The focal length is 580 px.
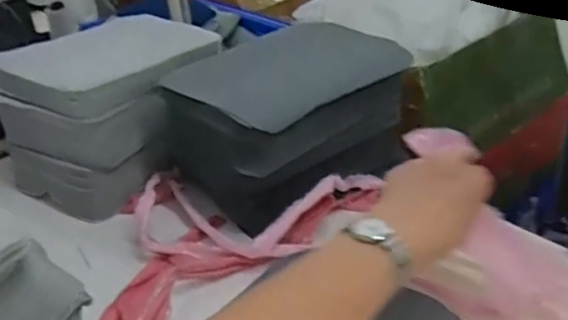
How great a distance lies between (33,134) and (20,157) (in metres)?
0.054

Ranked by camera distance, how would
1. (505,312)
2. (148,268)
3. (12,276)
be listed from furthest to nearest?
(148,268) → (505,312) → (12,276)

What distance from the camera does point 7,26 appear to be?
73.8 cm

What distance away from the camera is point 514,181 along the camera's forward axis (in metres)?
0.823

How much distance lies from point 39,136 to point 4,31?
180 millimetres

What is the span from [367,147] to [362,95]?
0.274 ft

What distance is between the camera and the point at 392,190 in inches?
16.47

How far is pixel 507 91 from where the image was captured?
2.570 feet

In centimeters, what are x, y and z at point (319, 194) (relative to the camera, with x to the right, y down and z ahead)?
(3.5, 3.5, 57.7)

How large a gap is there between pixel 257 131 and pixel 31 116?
280mm

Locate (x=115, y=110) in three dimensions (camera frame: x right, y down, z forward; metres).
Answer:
(-0.179, -0.053, 0.612)

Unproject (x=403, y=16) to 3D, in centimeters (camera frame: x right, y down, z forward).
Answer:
(17.3, -20.8, 83.6)

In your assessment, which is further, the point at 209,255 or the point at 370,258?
the point at 209,255

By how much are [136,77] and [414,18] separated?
1.365ft

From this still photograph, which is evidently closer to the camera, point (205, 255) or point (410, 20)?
point (205, 255)

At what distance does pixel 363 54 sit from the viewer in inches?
24.31

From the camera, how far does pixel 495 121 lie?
77.3cm

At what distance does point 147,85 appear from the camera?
62.3 cm

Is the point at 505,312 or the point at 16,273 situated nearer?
the point at 16,273

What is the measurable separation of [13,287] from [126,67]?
312mm

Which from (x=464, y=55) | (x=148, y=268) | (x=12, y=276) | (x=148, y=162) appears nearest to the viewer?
(x=12, y=276)

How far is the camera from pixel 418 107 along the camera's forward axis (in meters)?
0.726

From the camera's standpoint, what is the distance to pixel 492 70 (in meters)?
0.769
